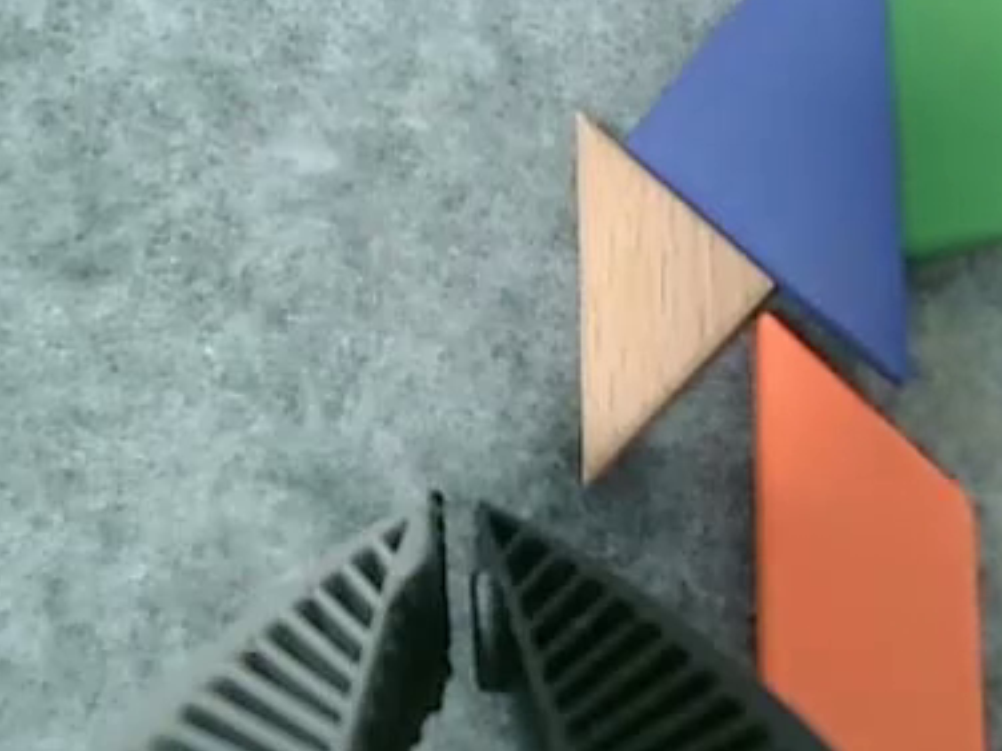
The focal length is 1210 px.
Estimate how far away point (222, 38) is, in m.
0.151
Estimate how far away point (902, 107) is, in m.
0.142
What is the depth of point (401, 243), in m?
0.147
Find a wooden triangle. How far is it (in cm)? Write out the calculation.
Position in the image: (654, 288)
Opposite edges: (578, 297), (770, 293)
Size in pixels = sqrt((770 - 578)**2 + (297 - 293)**2) = 192 px
Physical size ~ 2.2 cm
Depth = focal length * physical size / size in pixels = 1210 * 2.2 / 192 = 13.9 cm
